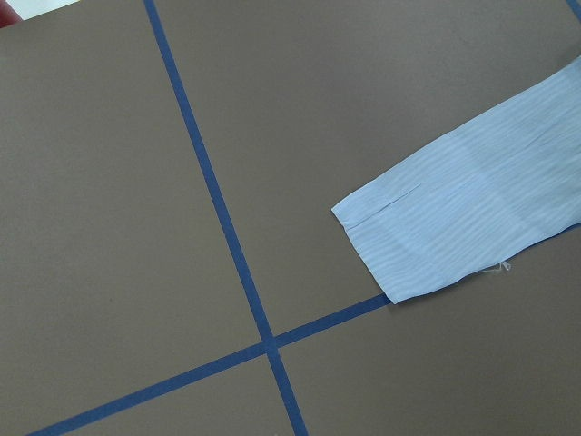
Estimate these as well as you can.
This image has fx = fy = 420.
By my estimate, the spot at 453,219 is 37.1 cm from the camera.
Measured from the camera, the spot at 406,242 is 36.7 cm away.
The straight-line distance between the spot at 160,290 and the spot at 453,219 is 26.4 cm.
From the camera's viewpoint, the closer of the spot at 549,316 and the spot at 89,97 is the spot at 549,316.
The spot at 289,227 sits 37.6 cm from the camera.
